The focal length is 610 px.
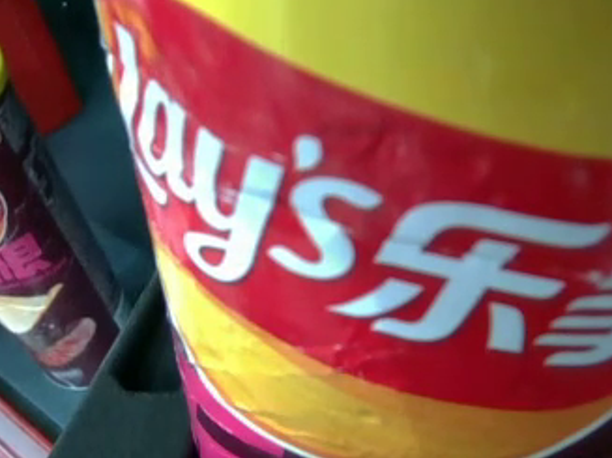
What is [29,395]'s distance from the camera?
390mm

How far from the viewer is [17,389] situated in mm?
393

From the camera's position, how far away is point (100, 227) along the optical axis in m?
0.49

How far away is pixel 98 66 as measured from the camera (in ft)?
1.97

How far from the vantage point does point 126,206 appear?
1.646ft

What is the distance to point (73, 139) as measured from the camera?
559mm

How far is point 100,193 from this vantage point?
0.52 metres

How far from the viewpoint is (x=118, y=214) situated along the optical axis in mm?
498

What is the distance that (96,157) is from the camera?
0.55 m
